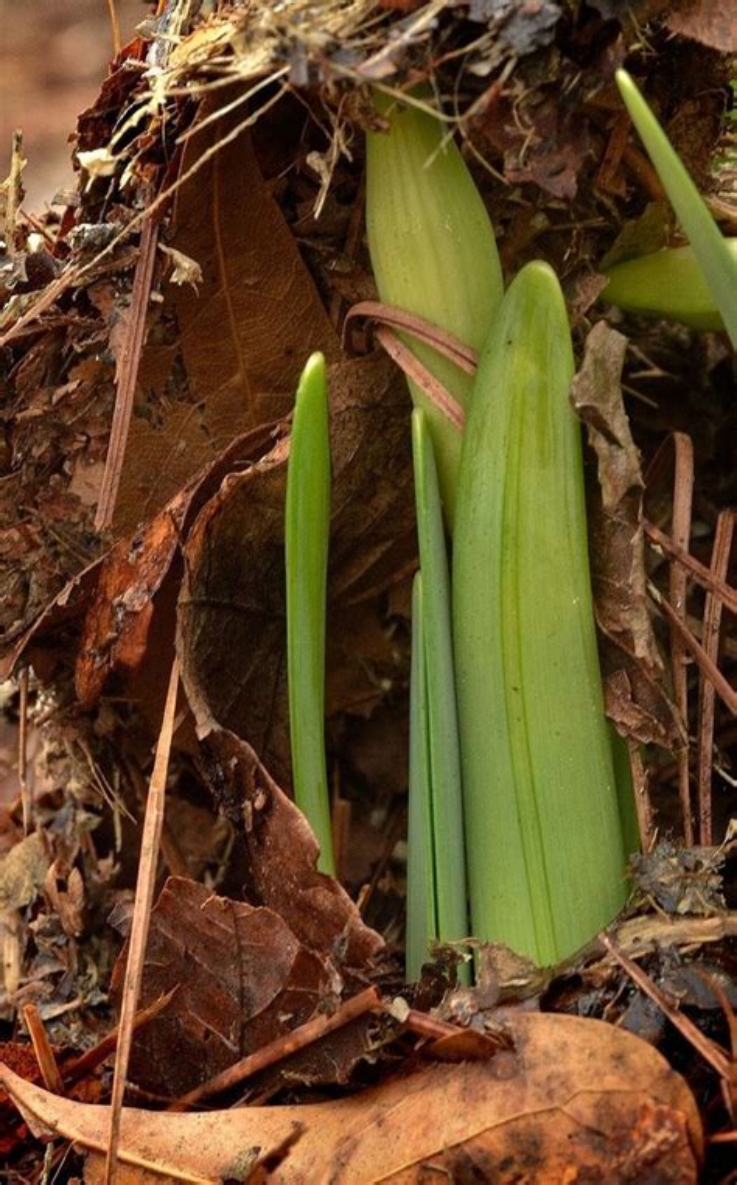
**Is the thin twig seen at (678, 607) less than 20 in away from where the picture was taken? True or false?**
true

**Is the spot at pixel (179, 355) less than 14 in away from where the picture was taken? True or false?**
true

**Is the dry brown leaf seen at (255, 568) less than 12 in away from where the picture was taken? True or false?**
true

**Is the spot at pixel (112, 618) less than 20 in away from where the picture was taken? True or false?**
true

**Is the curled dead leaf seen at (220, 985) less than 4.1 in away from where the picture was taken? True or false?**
false

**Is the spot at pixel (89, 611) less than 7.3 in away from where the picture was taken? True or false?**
false

